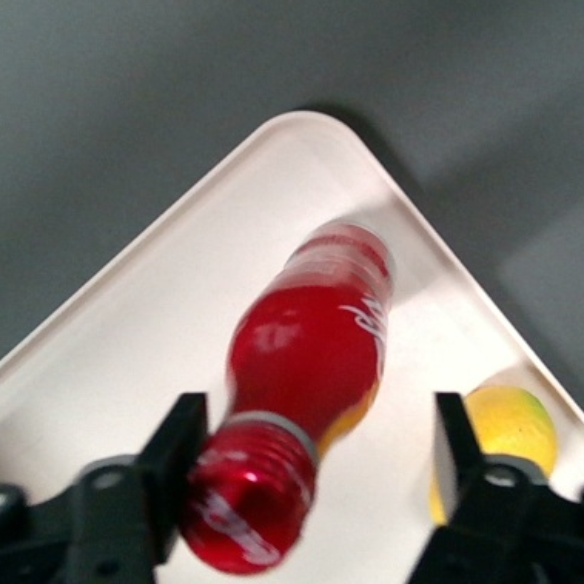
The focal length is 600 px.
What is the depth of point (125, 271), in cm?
32.2
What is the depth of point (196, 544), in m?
0.120
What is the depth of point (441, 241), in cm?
29.1
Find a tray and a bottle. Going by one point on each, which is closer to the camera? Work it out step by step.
Tray: pixel (85, 387), depth ≈ 33.6 cm
Bottle: pixel (307, 345), depth ≈ 16.5 cm
Compare the depths: 16.5 < 33.6
Answer: bottle
